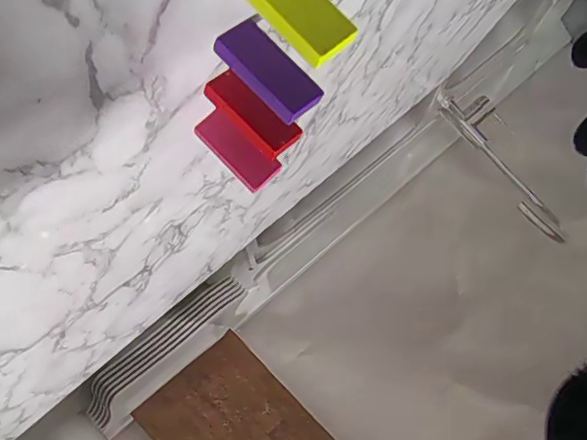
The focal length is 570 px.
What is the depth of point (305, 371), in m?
0.718
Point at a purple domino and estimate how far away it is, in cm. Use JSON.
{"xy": [253, 56], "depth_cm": 22.3}
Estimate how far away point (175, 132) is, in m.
0.264
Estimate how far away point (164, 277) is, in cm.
51.6
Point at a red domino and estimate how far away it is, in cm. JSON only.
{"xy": [253, 120], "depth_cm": 24.7}
